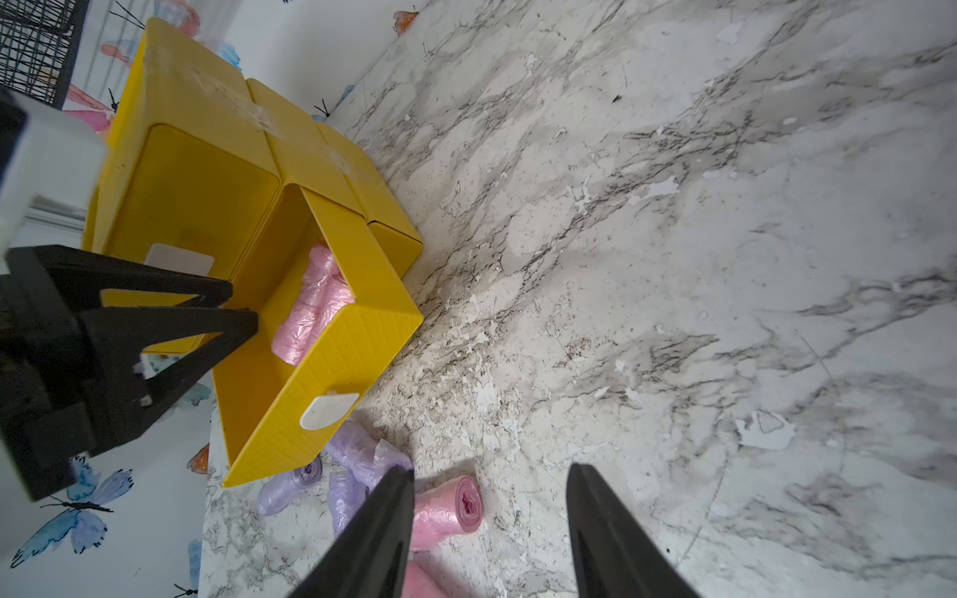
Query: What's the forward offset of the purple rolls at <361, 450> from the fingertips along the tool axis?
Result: Along the tool axis, the purple rolls at <361, 450> sit beyond the tool tip by 6.6 inches.
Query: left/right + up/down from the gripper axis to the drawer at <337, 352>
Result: The sideways and vertical offset from the gripper's axis to the drawer at <337, 352> is 3.8 inches to the left and 1.6 inches down.
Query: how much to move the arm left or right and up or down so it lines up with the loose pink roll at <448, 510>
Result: Depth aside, aligning with the loose pink roll at <448, 510> needs a move of 1.0 inches to the left and 6.4 inches down.
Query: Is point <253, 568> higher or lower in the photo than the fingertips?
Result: In the photo, point <253, 568> appears lower than the fingertips.
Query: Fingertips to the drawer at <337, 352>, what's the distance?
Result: The gap between the jaw tips and the drawer at <337, 352> is about 6.2 inches.
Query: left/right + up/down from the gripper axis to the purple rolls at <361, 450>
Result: The sideways and vertical offset from the gripper's axis to the purple rolls at <361, 450> is 4.7 inches to the left and 7.3 inches down.
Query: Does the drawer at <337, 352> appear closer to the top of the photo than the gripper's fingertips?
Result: Yes.
